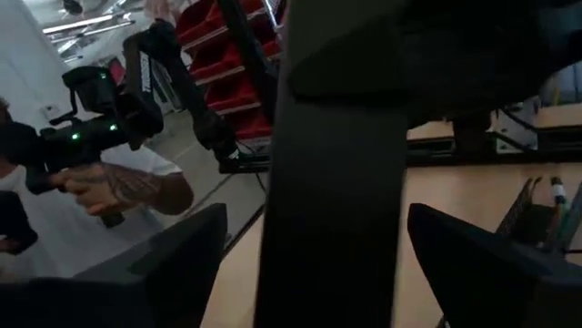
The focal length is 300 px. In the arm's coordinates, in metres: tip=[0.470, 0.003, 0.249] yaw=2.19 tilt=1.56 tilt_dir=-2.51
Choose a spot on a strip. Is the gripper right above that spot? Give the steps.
Strip: at (328, 182)
Going straight down, the gripper lands at: (322, 215)
Offset right in the picture: about 0.006 m
Offset up in the picture: about -0.002 m
Picture right, in the arm's axes = (cos(yaw), sin(yaw)) = (cos(2.19), sin(2.19)) = (-0.580, 0.814)
Picture up, in the arm's axes = (-sin(yaw), cos(yaw)) = (-0.814, -0.580)
Move = offset right * picture right + offset up * picture up = 0.006 * (-0.580, 0.814) + (-0.002) * (-0.814, -0.580) = (-0.002, 0.006) m
Goal = tip + move = (0.470, 0.003) + (-0.002, 0.006) = (0.468, 0.009) m
Length of the move = sqrt((-0.002)^2 + 0.006^2) = 0.006 m
Lined up (within 0.02 m)? 0.006 < 0.02, so yes
